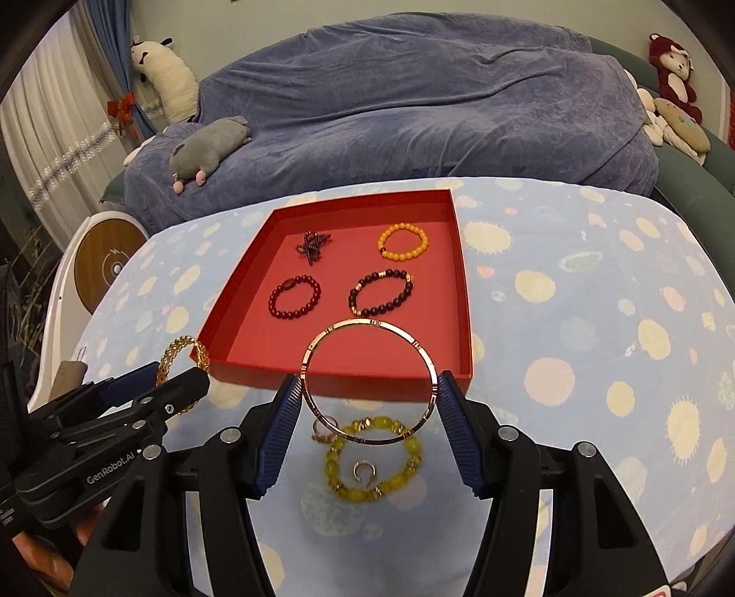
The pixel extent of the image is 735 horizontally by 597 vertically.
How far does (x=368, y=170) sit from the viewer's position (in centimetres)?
80.5

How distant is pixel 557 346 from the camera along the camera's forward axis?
0.708ft

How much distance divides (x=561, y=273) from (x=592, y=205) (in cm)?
20.1

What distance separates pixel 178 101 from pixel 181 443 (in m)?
1.98

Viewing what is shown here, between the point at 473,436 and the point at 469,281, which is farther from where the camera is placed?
the point at 469,281

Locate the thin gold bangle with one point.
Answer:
[368, 381]

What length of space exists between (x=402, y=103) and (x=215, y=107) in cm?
107.0

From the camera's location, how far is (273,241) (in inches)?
14.59

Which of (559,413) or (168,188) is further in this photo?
(168,188)

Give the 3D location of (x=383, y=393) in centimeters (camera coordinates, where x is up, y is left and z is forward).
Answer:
(-6.3, -1.0, 20.6)

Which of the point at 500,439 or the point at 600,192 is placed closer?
the point at 500,439

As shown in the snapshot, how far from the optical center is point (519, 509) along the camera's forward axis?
4.7 centimetres

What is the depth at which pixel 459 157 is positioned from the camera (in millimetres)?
738

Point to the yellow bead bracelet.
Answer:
(372,459)

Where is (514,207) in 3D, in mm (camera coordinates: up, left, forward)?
(145, -207, 351)

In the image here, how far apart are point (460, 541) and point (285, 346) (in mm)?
236

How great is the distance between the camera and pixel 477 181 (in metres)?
0.41

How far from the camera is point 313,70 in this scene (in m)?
0.93

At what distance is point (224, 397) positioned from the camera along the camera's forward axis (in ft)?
0.82
